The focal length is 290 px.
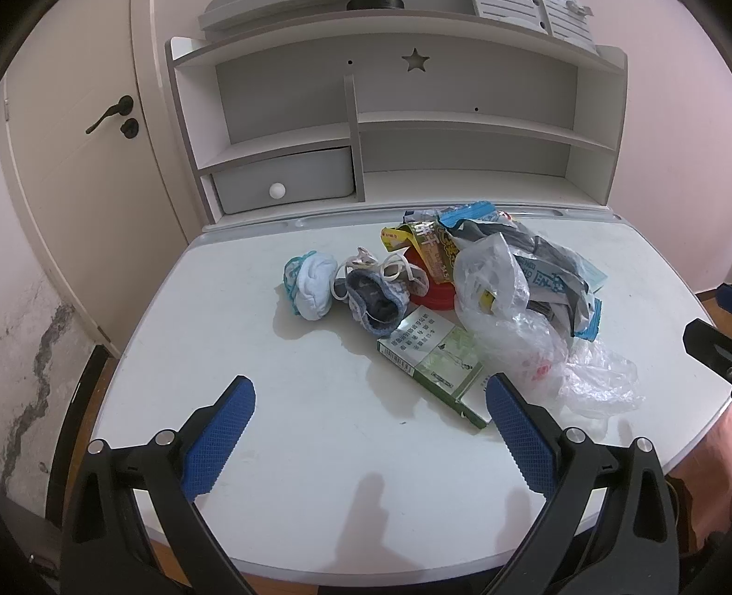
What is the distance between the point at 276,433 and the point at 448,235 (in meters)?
0.193

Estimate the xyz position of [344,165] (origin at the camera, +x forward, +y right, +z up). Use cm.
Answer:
(39.3, -3.2, 19.7)

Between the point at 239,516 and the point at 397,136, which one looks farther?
the point at 397,136

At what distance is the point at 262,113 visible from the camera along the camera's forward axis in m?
0.430

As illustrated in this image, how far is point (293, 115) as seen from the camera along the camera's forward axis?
439 millimetres

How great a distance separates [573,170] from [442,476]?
0.667m

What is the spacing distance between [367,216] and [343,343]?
218 mm

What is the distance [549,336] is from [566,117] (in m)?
0.590

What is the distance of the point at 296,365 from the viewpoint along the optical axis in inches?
8.72

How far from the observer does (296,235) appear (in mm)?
369

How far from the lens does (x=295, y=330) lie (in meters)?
0.248

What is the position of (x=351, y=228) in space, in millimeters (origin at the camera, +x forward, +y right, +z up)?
(369, -19, 92)

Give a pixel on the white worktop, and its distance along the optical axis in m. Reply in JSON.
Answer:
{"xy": [283, 441], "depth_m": 0.174}

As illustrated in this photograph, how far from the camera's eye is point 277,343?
24.0 centimetres

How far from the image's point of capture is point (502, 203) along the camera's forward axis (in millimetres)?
395

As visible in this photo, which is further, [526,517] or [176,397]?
[176,397]

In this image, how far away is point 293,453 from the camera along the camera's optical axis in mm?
167

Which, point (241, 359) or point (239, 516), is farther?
point (241, 359)
